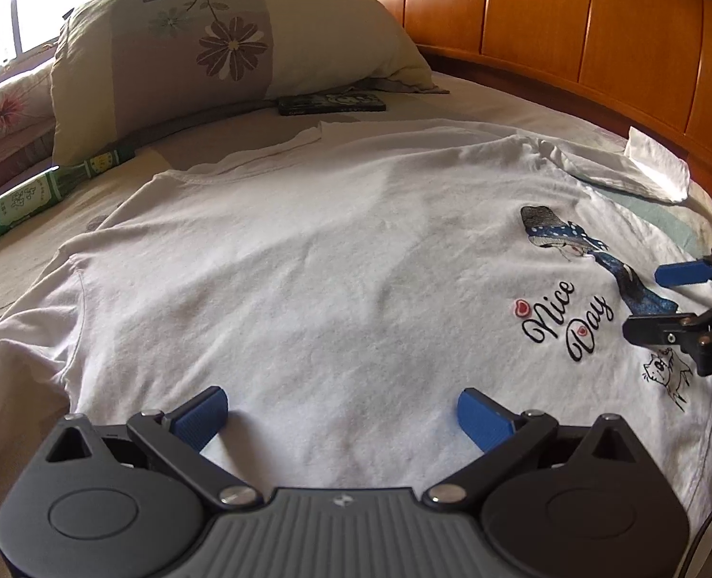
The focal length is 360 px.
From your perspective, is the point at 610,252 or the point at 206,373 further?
the point at 610,252

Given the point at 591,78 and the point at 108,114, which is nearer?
the point at 108,114

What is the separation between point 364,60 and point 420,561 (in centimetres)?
64.1

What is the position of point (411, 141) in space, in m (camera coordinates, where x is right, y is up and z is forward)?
(0.058, 0.153, 0.344)

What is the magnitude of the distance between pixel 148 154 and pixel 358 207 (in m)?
0.311

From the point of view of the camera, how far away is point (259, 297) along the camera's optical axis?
19.0cm

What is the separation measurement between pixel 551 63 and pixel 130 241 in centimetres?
84.4

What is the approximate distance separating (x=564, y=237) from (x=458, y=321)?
0.148m

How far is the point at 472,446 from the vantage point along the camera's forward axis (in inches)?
5.18

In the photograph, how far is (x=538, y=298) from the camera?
0.644 feet

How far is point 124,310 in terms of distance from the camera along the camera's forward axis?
182mm

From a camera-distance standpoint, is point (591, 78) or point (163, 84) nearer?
point (163, 84)

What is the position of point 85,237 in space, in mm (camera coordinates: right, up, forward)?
(-230, 47, 237)

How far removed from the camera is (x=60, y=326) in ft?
0.566

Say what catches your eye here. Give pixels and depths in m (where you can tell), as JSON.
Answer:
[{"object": "green bottle", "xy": [36, 200]}, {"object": "pillow", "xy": [232, 47], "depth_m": 0.403}]

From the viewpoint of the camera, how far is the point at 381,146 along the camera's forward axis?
339 mm

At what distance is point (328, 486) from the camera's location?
0.386 ft

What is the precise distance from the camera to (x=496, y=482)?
0.064 metres
